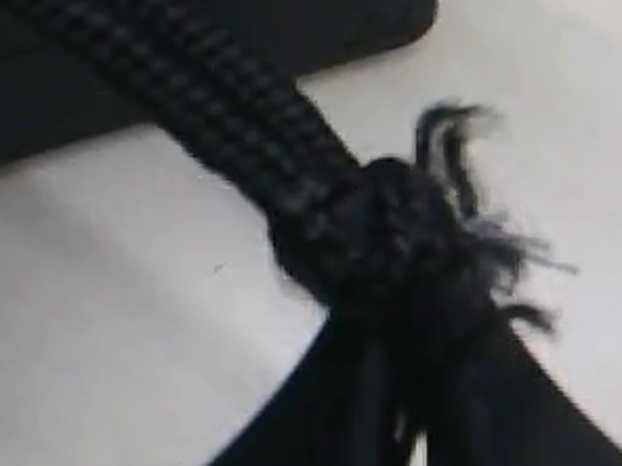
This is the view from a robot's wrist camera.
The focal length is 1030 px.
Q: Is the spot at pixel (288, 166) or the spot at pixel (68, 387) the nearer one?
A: The spot at pixel (288, 166).
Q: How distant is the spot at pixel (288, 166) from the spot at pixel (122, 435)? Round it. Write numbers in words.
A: Eight inches.
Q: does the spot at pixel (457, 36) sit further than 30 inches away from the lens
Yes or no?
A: No.
